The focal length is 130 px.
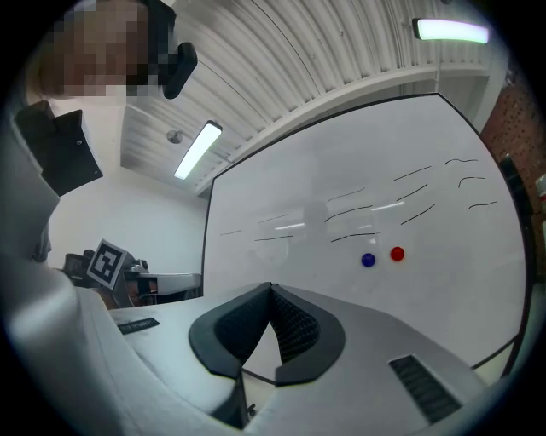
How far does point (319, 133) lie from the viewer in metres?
0.405

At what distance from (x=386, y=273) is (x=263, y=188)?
0.443m

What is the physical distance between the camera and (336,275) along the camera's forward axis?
0.268 m

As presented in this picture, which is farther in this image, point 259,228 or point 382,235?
point 259,228

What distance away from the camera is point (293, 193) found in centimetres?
39.3

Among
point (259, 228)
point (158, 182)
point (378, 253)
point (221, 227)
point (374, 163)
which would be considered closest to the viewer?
point (378, 253)

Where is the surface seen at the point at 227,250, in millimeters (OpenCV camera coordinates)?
(-181, 135, 476)

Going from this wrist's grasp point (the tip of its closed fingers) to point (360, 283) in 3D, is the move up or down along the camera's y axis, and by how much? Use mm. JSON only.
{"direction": "down", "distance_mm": 96}

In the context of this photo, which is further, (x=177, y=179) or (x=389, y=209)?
(x=177, y=179)

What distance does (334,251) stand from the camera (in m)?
0.286

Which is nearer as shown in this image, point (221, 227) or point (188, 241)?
point (221, 227)

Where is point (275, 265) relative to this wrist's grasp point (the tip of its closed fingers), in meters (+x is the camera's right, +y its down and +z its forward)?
(0.011, 0.088, 0.250)

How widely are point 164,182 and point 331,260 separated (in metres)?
3.226

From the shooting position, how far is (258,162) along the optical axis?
0.531 m

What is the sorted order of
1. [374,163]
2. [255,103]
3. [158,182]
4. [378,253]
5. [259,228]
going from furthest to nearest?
[158,182]
[255,103]
[259,228]
[374,163]
[378,253]

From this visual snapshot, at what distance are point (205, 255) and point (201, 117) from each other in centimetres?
180.4

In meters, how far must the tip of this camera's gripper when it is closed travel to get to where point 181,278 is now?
0.167

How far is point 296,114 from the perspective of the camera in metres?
1.345

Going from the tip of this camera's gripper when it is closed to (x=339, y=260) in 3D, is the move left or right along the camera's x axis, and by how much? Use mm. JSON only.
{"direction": "right", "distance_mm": 160}

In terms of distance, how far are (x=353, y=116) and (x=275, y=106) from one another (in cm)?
145.5

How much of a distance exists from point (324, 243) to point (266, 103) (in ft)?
5.827

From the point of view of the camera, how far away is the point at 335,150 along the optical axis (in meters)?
0.355

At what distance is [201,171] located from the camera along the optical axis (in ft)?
7.585

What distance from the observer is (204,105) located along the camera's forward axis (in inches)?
46.77

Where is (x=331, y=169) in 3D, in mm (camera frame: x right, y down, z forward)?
(168, -136, 347)

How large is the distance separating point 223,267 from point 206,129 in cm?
140.4

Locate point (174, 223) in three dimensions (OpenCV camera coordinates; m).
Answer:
(-1.994, 0.146, 2.216)
